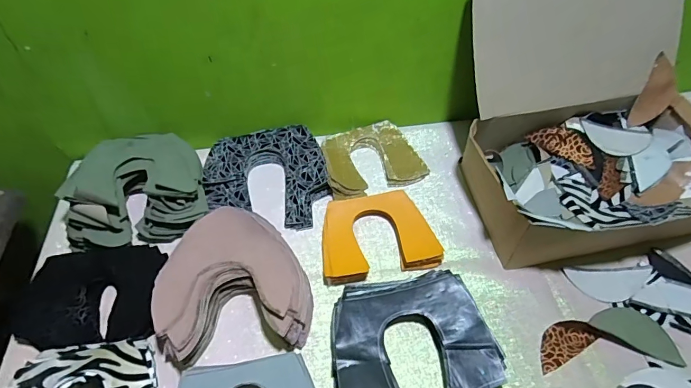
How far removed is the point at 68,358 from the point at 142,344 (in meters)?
0.07

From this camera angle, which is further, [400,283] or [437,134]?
[437,134]

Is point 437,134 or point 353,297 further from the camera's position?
point 437,134

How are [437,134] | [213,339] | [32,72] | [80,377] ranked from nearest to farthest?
1. [80,377]
2. [213,339]
3. [32,72]
4. [437,134]

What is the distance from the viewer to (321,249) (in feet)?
1.95

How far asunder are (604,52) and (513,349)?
455 millimetres

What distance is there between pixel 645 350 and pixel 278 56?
609 millimetres

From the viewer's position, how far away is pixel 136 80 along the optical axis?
60.7 centimetres

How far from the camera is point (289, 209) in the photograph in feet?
2.05

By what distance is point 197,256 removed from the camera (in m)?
0.54

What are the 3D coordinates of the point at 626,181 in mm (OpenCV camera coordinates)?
(405, -19, 599)

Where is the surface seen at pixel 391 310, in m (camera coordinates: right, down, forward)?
(0.056, 0.142, 0.513)

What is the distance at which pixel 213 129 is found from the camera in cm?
71.0

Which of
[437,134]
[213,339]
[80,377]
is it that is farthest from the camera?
[437,134]

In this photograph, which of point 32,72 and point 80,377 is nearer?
point 80,377

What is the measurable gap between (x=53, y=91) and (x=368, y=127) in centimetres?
47.2

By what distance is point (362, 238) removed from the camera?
612 millimetres

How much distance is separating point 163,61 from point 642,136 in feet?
2.35

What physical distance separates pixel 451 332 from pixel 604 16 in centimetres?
50.8

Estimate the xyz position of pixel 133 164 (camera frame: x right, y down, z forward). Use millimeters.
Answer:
(-309, -43, 619)

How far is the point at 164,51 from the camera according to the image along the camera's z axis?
580 mm

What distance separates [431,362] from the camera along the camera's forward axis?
1.649 feet

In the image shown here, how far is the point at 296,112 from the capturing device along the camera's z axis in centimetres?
70.1
